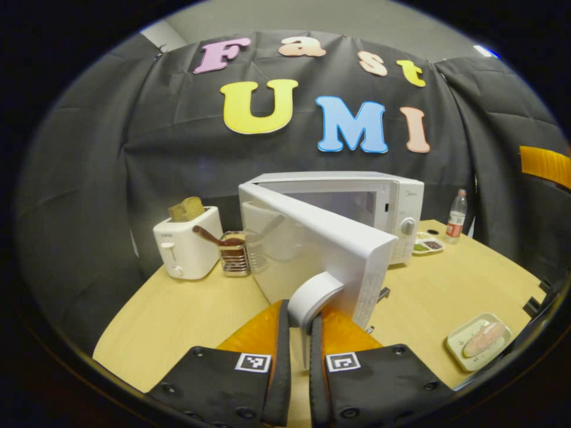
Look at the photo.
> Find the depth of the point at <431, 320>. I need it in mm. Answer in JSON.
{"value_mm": 243}
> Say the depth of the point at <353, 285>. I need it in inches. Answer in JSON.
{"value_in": 4.3}
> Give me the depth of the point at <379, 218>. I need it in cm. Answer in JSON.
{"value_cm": 45.3}
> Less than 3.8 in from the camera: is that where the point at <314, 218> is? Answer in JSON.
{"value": false}
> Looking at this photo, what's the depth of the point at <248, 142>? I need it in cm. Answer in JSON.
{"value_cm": 76.3}
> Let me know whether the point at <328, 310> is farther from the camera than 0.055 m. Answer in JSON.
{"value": true}
